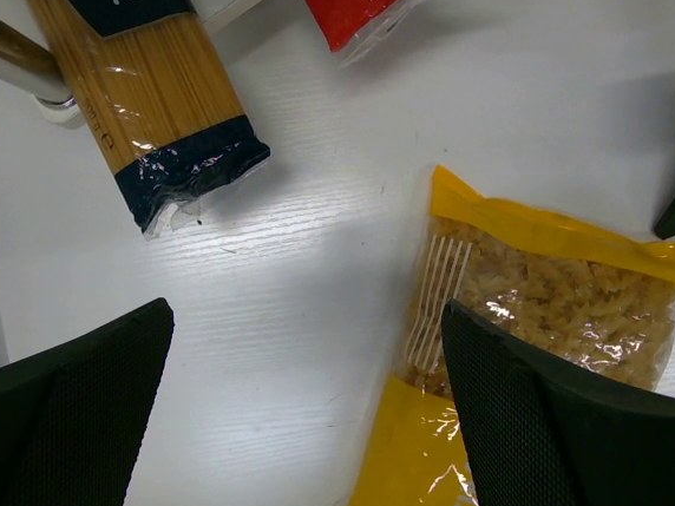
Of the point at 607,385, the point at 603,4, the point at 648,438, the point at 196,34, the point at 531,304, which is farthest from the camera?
the point at 603,4

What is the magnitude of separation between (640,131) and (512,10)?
121 millimetres

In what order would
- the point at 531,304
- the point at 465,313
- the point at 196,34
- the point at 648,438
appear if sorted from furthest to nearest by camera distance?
the point at 531,304
the point at 196,34
the point at 465,313
the point at 648,438

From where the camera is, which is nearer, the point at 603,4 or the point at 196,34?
the point at 196,34

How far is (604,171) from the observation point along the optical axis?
1.058 ft

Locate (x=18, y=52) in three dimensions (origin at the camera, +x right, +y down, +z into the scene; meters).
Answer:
(-0.149, -0.093, 0.209)

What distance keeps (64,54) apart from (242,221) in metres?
0.143

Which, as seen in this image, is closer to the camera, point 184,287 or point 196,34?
point 196,34

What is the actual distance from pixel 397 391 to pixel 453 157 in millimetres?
162

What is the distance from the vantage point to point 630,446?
5.7 cm

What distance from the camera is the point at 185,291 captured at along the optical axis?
32.5 centimetres

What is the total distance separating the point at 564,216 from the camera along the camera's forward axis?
32.1 centimetres

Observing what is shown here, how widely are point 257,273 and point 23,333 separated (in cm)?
17.7

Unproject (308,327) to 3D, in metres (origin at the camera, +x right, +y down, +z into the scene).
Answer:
(-0.021, 0.052, 0.326)

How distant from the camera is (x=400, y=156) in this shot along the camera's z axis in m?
0.322

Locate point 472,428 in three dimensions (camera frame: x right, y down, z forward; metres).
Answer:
(0.034, 0.044, 0.116)

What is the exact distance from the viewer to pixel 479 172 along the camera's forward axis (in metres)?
0.322

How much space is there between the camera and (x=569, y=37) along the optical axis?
0.319 meters

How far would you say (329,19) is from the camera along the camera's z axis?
0.787 feet

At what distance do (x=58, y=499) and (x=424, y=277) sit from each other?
24.8 cm

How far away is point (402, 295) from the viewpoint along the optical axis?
32.6 centimetres

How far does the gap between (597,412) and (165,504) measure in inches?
13.83

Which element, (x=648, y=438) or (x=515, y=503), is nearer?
(x=648, y=438)
